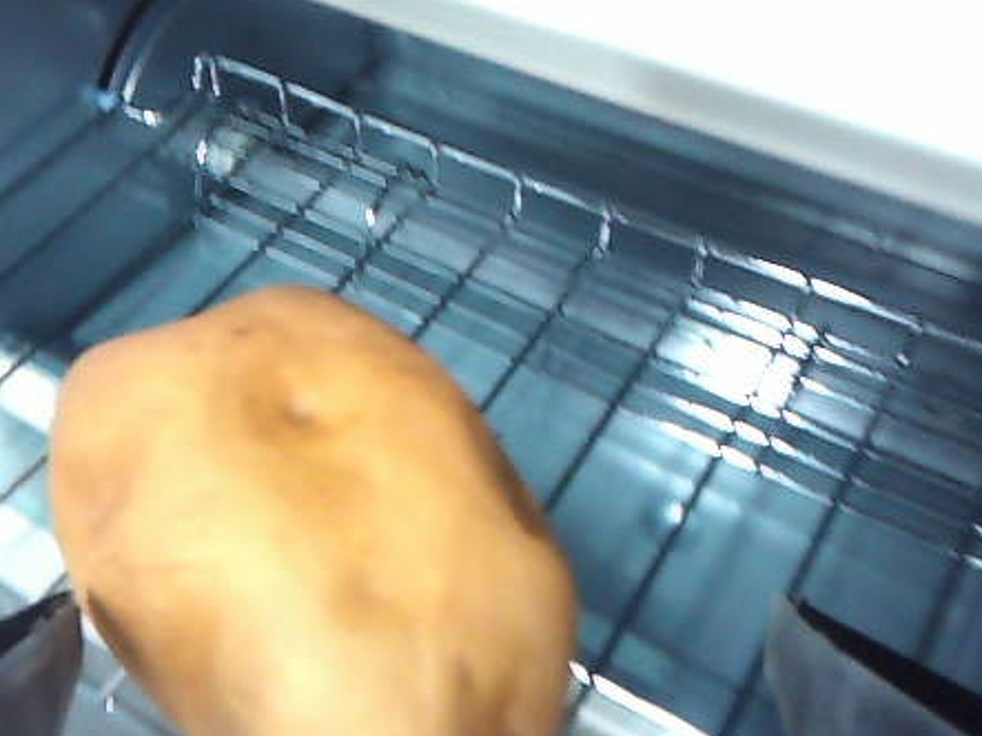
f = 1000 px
Measured against the claw, the rack at 872,417 lies right.
Relative to the end effector, the potato at 309,548 falls on the left.
Counting only the direction the gripper points, the rack at 872,417 is ahead of the jaw tips by 14.4 cm.
Relative to where the jaws point in the wrist view, the potato at 309,548 is 1.9 cm up.
